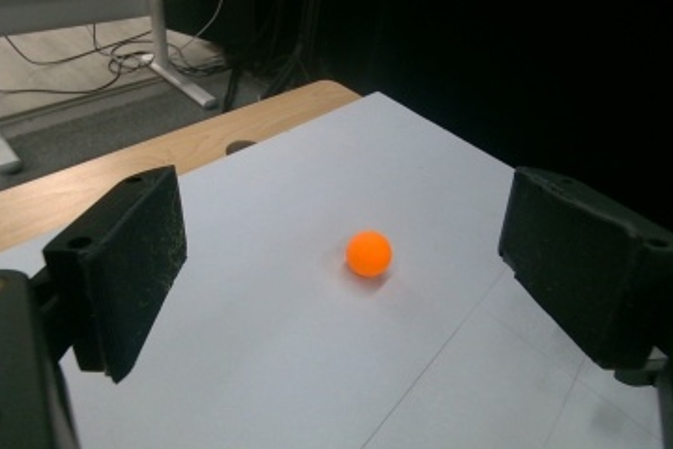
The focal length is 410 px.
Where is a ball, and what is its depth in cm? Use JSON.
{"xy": [369, 253], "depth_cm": 34.3}
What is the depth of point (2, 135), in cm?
146.8
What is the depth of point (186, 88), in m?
1.851
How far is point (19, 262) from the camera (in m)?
0.323
